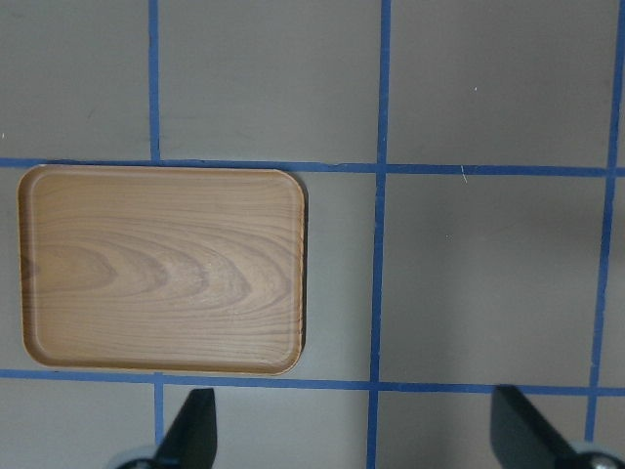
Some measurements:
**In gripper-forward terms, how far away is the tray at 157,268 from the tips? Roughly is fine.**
Approx. 34 centimeters

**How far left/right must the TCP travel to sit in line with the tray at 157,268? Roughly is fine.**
Left 19 centimeters

